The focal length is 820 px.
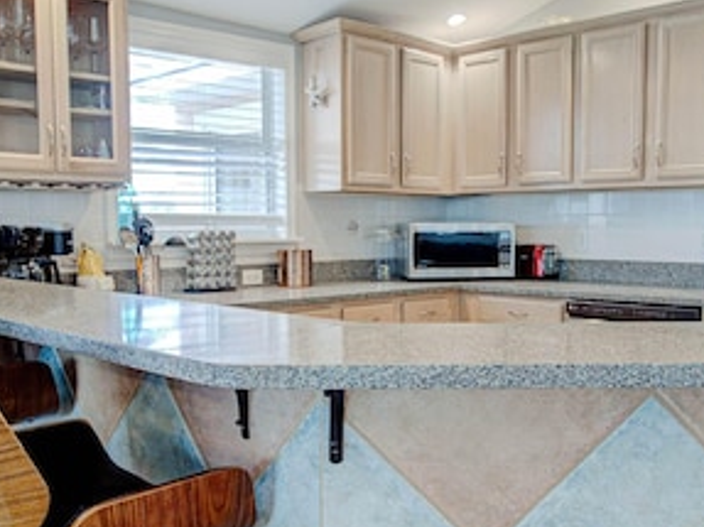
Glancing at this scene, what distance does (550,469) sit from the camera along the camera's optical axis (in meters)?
1.23

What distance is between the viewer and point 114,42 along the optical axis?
3.36m

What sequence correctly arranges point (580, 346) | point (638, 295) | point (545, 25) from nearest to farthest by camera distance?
point (580, 346), point (638, 295), point (545, 25)

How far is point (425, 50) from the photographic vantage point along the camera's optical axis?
4.57m

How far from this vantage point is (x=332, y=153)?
4.23m

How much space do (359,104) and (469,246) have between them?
3.19 ft

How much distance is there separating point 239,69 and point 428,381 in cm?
343

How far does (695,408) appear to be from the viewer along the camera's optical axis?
4.01 feet

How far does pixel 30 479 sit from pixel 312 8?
335 cm

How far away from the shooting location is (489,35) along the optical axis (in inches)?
190

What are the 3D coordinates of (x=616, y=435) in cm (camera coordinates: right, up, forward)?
(40, -26, 123)

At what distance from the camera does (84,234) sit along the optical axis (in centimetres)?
361

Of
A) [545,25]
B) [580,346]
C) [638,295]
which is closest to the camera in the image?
[580,346]

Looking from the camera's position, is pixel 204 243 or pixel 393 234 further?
pixel 393 234

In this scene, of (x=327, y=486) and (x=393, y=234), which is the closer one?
(x=327, y=486)

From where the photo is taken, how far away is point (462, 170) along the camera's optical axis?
469 centimetres

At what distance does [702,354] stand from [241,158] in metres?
3.35

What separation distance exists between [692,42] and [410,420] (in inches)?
126

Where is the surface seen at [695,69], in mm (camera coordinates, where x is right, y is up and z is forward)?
(1580, 886, 3764)

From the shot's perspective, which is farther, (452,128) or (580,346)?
(452,128)

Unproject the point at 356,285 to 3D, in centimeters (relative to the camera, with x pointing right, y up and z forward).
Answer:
(3, -12, 428)

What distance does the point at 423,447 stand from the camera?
123 cm

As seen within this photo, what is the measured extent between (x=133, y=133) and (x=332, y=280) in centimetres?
130
